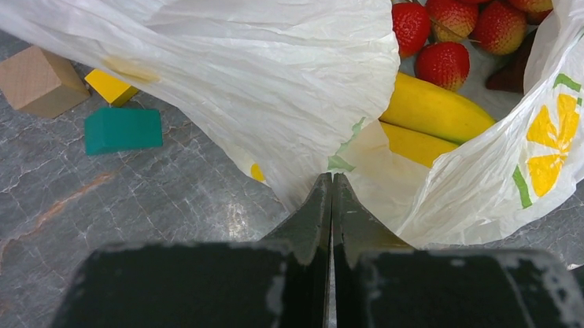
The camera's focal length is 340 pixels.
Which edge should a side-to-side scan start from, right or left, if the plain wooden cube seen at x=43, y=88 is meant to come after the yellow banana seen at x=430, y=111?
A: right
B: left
A
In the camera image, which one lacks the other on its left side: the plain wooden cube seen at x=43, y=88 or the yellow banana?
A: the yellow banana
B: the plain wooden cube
B
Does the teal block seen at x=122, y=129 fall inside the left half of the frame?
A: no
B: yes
B
